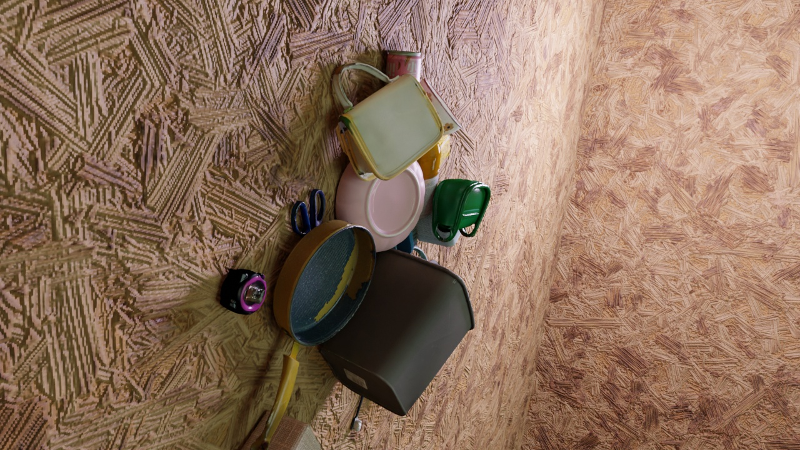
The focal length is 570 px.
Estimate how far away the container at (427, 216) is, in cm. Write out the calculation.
Opposite edges: (426, 181), (453, 245)
Actual span ≈ 14.6 cm
Span in pixels = √((453 − 426)² + (245 − 181)²) = 69 px
Distance = focal length × actual span ÷ span in pixels = 570 × 14.6 ÷ 69 = 120.6 cm
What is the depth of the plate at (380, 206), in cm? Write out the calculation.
Opposite edges: (334, 205), (424, 205)
Actual span ≈ 15.0 cm
Span in pixels = 424 − 334 = 90 px
Distance = focal length × actual span ÷ span in pixels = 570 × 15.0 ÷ 90 = 95.0 cm
